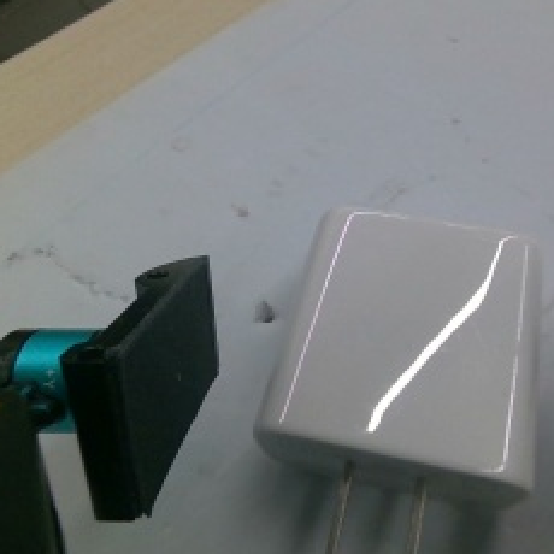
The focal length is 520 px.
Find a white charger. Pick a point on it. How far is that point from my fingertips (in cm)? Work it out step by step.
Where the fingertips would meet: at (401, 318), depth ~ 11.4 cm
White charger: at (396, 410), depth ~ 8.6 cm
Ahead = object depth - fingertip depth = 8.6 - 11.4 = -2.8 cm
Right of the fingertips ~ -0.3 cm
Down from the fingertips ~ 1.3 cm
Distance = sqrt(ahead**2 + right**2 + down**2) = sqrt((-2.8)**2 + (-0.3)**2 + 1.3**2) = 3.1 cm
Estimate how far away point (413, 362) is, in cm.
9.0
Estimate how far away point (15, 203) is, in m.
0.144
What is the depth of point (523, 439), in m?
0.085
